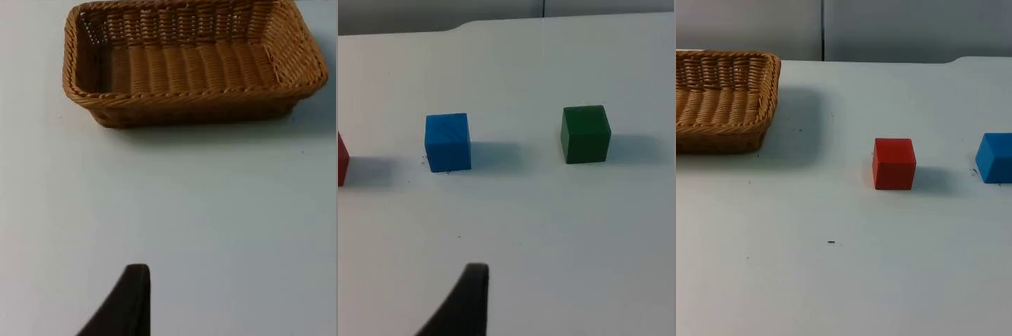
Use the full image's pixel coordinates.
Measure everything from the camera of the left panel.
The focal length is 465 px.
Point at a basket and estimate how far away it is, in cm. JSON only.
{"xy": [193, 59], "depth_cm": 63.6}
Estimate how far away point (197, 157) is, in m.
0.53
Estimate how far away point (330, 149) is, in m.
0.54
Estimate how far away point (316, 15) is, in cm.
73.1
